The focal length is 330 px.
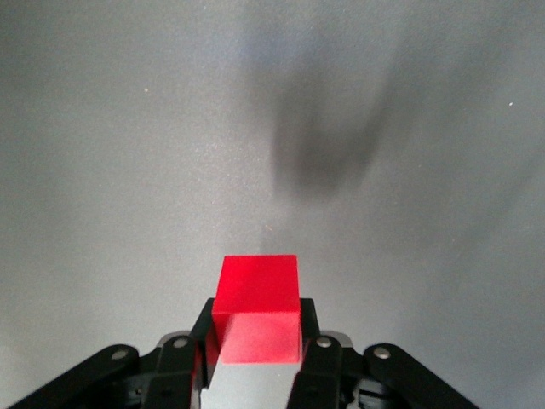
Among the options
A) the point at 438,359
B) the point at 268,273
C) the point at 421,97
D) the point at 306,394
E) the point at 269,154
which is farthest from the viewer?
the point at 438,359

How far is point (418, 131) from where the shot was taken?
179 mm

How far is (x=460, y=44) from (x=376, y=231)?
113mm

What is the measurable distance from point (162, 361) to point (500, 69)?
19.5 cm

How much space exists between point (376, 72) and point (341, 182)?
6.4cm

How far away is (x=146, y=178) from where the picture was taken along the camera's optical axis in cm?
20.6

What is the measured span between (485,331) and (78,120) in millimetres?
325

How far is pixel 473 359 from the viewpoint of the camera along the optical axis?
0.912 ft

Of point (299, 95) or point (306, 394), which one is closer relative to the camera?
point (306, 394)

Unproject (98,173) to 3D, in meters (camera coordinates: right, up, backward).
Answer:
(-0.111, 0.020, -0.207)

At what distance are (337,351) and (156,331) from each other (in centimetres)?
22.2

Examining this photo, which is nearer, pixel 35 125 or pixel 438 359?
pixel 35 125

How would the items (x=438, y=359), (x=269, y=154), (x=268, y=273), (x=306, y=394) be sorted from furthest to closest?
(x=438, y=359) > (x=269, y=154) > (x=268, y=273) > (x=306, y=394)

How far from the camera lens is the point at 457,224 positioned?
209 millimetres

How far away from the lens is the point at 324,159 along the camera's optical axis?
7.55 inches

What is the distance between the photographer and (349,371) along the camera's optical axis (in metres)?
0.107

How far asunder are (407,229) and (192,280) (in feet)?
0.520

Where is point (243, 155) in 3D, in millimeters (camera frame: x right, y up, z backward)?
(-18, 29, -193)

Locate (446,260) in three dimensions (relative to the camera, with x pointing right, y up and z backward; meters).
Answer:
(0.118, -0.037, -0.225)

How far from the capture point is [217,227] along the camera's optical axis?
0.729 feet

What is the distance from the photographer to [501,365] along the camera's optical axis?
0.279 metres

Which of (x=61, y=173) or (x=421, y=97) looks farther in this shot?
(x=61, y=173)

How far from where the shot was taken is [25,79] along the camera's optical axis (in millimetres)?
178
